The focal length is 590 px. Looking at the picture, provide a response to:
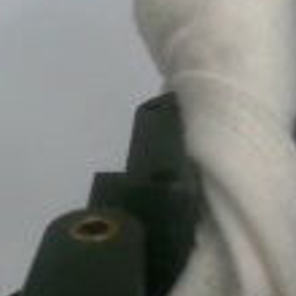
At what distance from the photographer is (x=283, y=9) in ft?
0.360

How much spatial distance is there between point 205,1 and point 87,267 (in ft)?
0.187

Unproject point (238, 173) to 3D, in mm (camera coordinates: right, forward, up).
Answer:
(14, 88, -4)

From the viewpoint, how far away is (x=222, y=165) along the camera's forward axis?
9.0 cm

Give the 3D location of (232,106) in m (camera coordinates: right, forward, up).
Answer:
(0.014, 0.097, 0.007)

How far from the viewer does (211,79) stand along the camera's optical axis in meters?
0.102

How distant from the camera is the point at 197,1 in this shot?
108mm

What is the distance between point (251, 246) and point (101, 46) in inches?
10.19

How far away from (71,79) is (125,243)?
9.61 inches

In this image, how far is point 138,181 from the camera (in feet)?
0.291

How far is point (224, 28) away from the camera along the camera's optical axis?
10.5 cm

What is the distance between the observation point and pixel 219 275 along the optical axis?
0.281ft

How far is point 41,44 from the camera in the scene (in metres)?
0.324

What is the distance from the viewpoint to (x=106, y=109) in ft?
1.005

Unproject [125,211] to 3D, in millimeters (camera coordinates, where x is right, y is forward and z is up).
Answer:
(-3, 89, -10)
